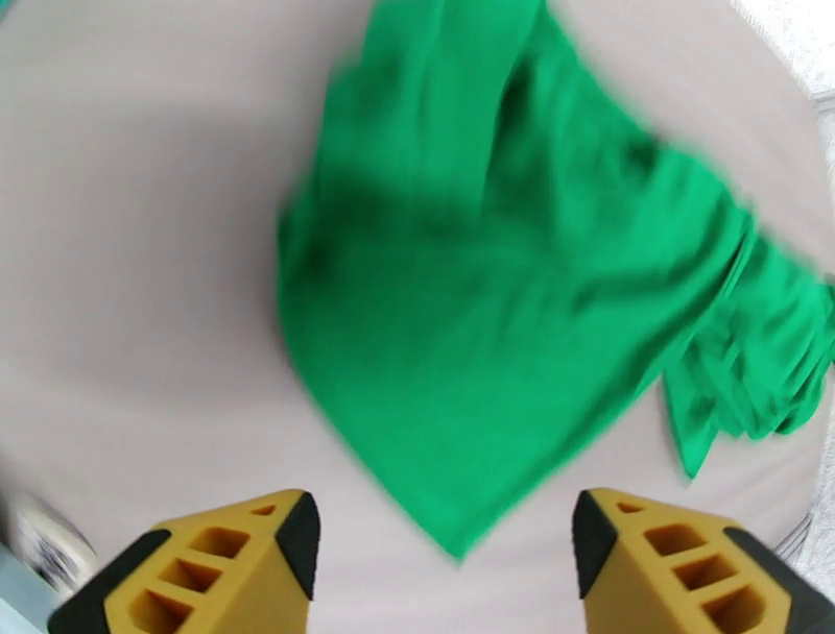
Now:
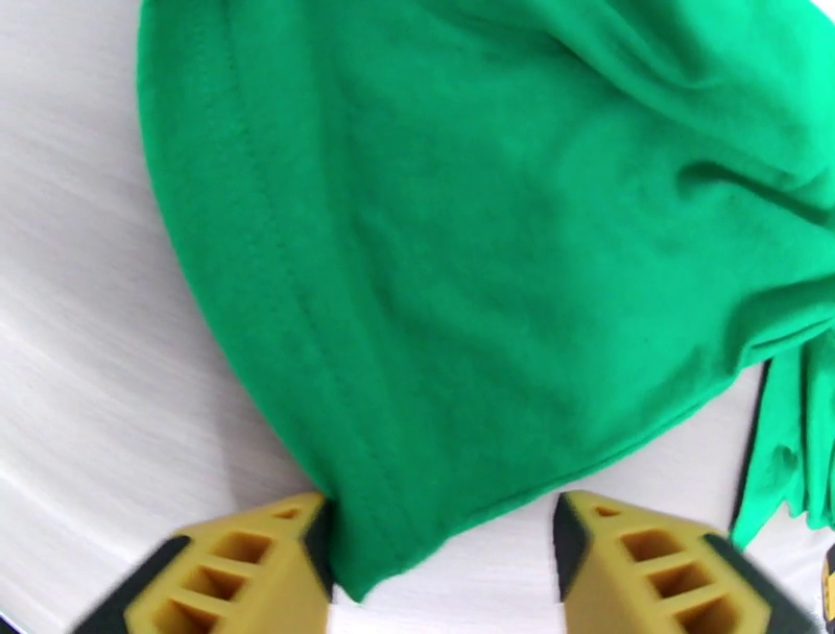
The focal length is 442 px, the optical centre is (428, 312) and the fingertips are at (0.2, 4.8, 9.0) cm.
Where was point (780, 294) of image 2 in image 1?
[660, 338]
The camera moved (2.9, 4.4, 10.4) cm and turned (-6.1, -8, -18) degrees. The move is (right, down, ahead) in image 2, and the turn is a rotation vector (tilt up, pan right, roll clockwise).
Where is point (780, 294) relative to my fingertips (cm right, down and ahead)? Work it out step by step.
Same point in image 1: (660, 338)
Lens distortion: too large to triangulate
Depth by eye ≈ 10.2 cm
Right of the camera ≈ 11.0 cm
Down from the camera ≈ -0.5 cm
From the fingertips = (right, down, depth) - fingertips = (11.0, -0.5, 10.2) - (0.2, 4.8, 9.0) = (10.8, -5.3, 1.2) cm
Between the fingers? no
